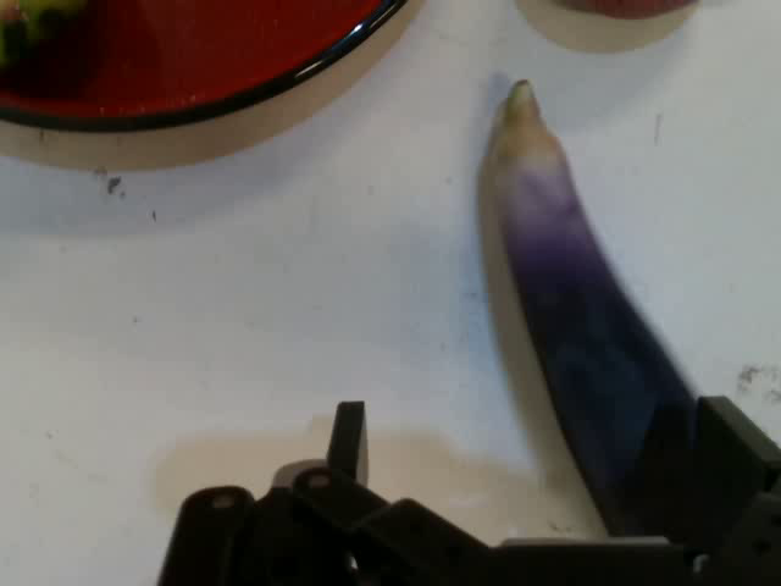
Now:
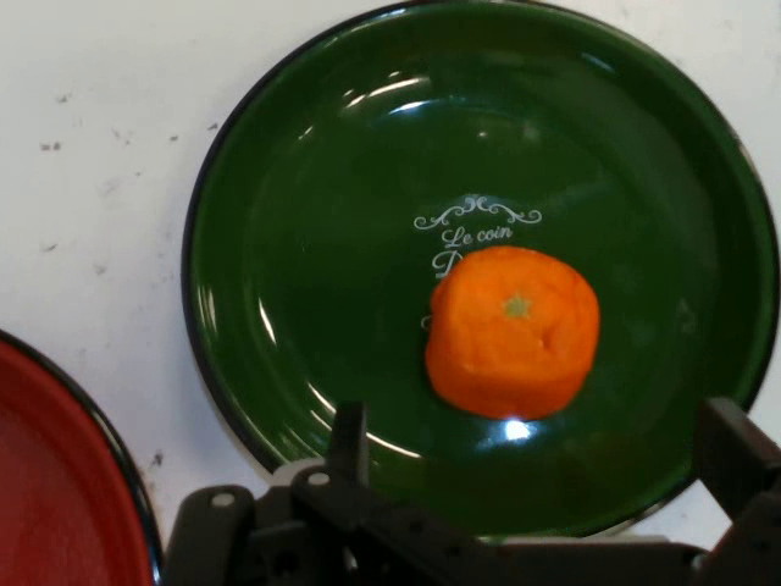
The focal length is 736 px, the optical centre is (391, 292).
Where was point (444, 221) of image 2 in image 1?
out of view
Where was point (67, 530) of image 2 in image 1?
out of view
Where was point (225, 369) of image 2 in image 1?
out of view
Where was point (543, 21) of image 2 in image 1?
out of view
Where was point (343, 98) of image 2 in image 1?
out of view
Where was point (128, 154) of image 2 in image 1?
out of view
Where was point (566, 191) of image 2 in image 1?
out of view
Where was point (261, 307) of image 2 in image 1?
out of view
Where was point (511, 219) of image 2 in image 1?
out of view
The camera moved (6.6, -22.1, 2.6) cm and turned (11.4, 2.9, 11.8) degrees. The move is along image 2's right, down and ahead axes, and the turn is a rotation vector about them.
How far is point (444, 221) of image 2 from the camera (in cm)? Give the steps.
Same point in image 1: out of view, so can't triangulate
Depth ≈ 31.6 cm
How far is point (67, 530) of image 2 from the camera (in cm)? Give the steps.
Same point in image 1: out of view, so can't triangulate
Depth ≈ 26.6 cm
